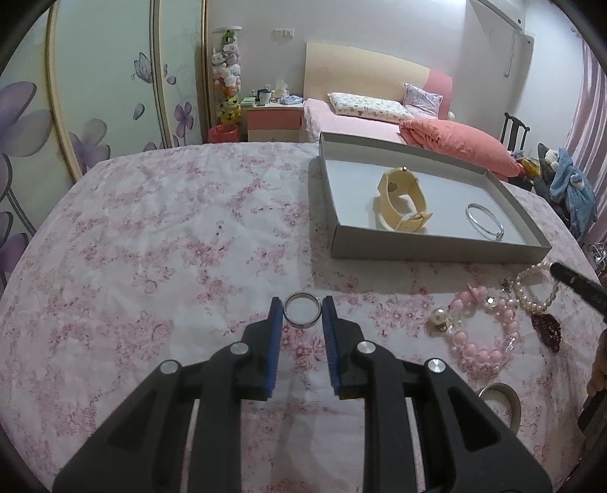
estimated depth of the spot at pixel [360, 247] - 17.7 cm.
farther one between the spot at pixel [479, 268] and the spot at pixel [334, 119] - The spot at pixel [334, 119].
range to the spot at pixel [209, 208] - 22.2 cm.
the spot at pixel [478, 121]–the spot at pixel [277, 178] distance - 289.3 cm.
